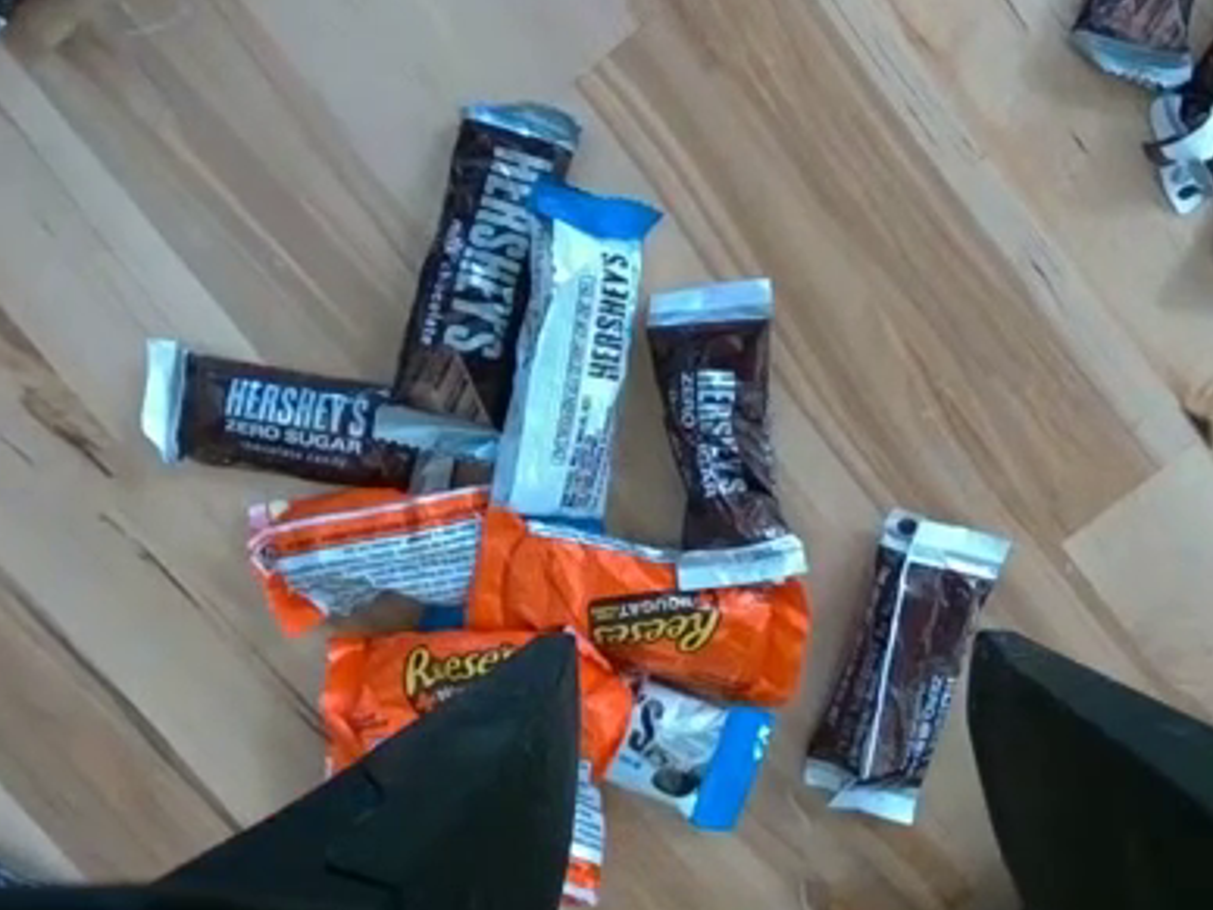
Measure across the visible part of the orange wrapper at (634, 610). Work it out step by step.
Actual size: about 8.4 cm
Opposite edges: (477, 573), (803, 650)
Size in the image = sqrt((803 - 477)^2 + (650 - 573)^2) = 335 px
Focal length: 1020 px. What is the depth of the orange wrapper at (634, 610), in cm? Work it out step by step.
Depth = focal length * actual size / size in the image = 1020 * 8.4 / 335 = 25.6 cm
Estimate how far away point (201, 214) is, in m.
0.256
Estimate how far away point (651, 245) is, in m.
0.257
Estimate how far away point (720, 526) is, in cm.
25.2
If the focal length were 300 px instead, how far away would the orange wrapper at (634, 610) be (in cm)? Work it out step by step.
Depth = focal length * actual size / size in the image = 300 * 8.4 / 335 = 7.5 cm
